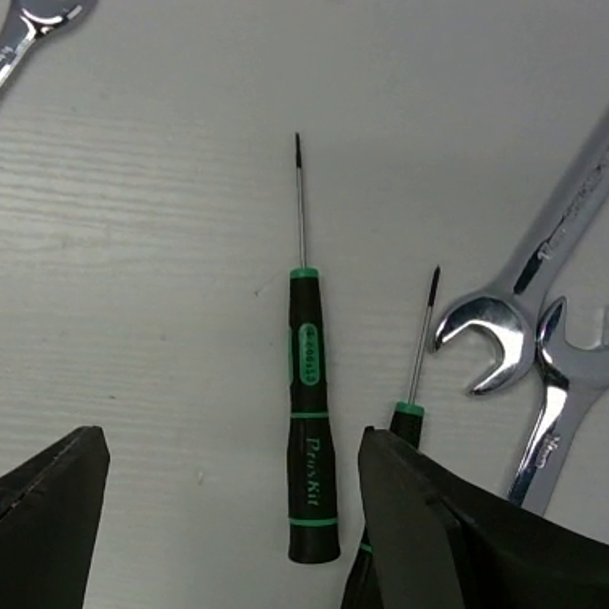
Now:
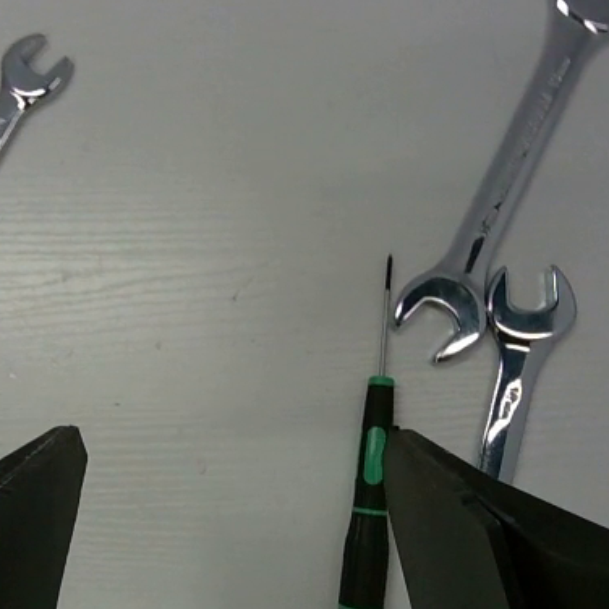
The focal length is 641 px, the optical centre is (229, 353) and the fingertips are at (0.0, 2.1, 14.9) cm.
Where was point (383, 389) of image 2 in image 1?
[410, 418]
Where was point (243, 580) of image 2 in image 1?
[231, 604]
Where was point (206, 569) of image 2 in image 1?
[193, 587]
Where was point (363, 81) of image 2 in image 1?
[430, 55]
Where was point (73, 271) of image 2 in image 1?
[75, 238]
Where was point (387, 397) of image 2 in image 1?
[415, 427]
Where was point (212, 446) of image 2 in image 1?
[214, 456]
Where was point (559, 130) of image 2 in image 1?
out of view
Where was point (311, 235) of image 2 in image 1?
[351, 231]
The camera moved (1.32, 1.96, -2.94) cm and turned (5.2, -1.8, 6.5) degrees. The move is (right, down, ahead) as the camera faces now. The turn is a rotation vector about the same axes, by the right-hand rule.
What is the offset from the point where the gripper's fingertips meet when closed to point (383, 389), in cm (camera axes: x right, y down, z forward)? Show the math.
Match in image 1: (410, 418)
Lens distortion: small
Corrected for the turn = (410, 418) rotated by (-5.2, 1.8, -6.5) degrees = (444, 456)
Disparity in y = 456 − 389 = 67 px
Pixels from centre = 456 − 353 = 103 px
Depth = (focal length × move down − pixels from centre × move ahead) ÷ disparity = (641 × 1.96 − 103 × (-2.94)) ÷ 67 = (1256.36 − (-302.82)) ÷ 67 = 1559.18 ÷ 67 = 23.3 cm
Right of the camera = (x − centre x) × depth ÷ focal length = (383 − 229) × 23.3 ÷ 641 = 5.6 cm
Down from the camera = (y − centre y) × depth ÷ focal length = (389 − 353) × 23.3 ÷ 641 = 1.3 cm
From the fingertips = (right, down, depth) − fingertips = (5.6, 1.3, 23.3) − (0.0, 2.1, 14.9) = (5.6, -0.8, 8.4) cm
Between the fingers? no
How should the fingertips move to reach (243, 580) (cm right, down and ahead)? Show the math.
Match in image 1: (231, 604)
Lens distortion: small
Corrected for the turn = (231, 604) rotated by (-5.2, 1.8, -6.5) degrees = (285, 671)
Disparity in y = 671 − 580 = 91 px
Pixels from centre = 671 − 353 = 318 px
Depth = (focal length × move down − pixels from centre × move ahead) ÷ disparity = (641 × 1.96 − 318 × (-2.94)) ÷ 91 = (1256.36 − (-934.92)) ÷ 91 = 2191.28 ÷ 91 = 24.1 cm
Right of the camera = (x − centre x) × depth ÷ focal length = (243 − 229) × 24.1 ÷ 641 = 0.5 cm
Down from the camera = (y − centre y) × depth ÷ focal length = (580 − 353) × 24.1 ÷ 641 = 8.5 cm
From the fingertips = (right, down, depth) − fingertips = (0.5, 8.5, 24.1) − (0.0, 2.1, 14.9) = (0.5, 6.4, 9.2) cm
Between the fingers? no
